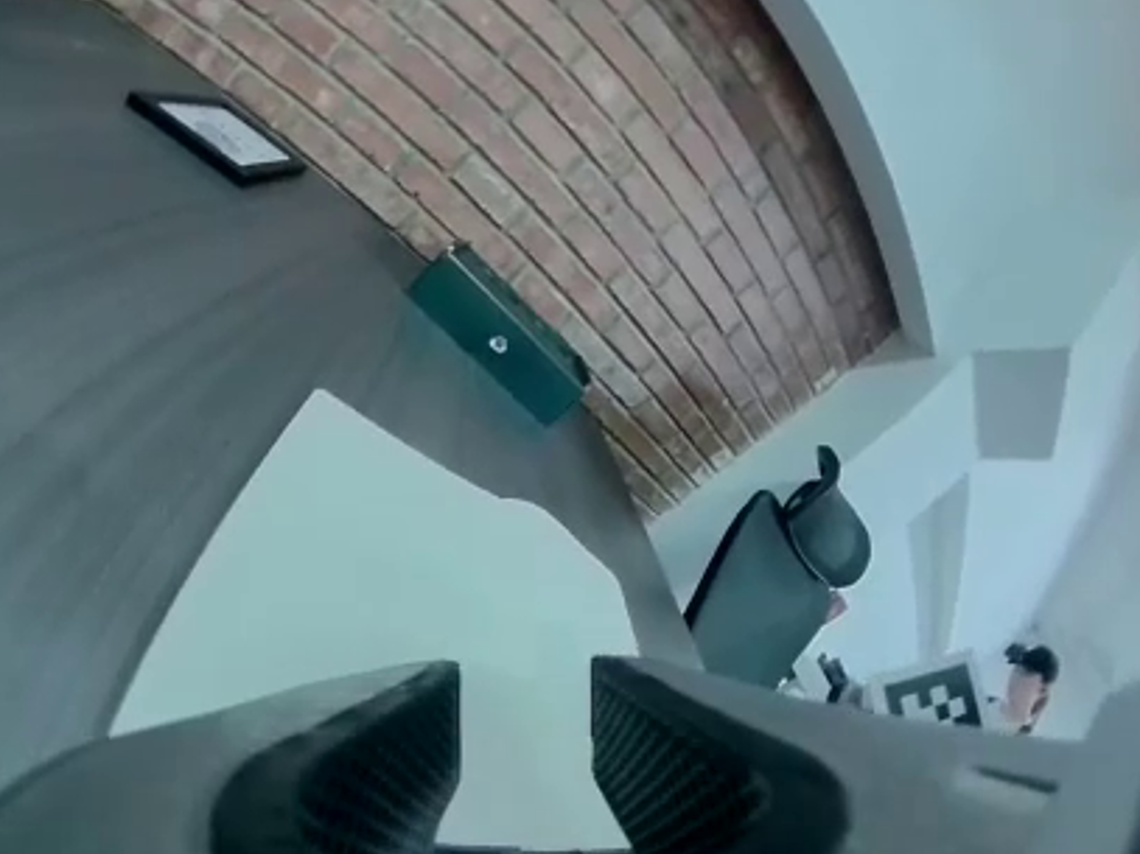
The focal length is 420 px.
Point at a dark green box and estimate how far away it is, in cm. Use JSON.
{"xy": [457, 289], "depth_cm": 46.7}
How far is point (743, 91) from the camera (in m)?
0.517
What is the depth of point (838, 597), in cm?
147.4
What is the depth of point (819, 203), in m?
0.632
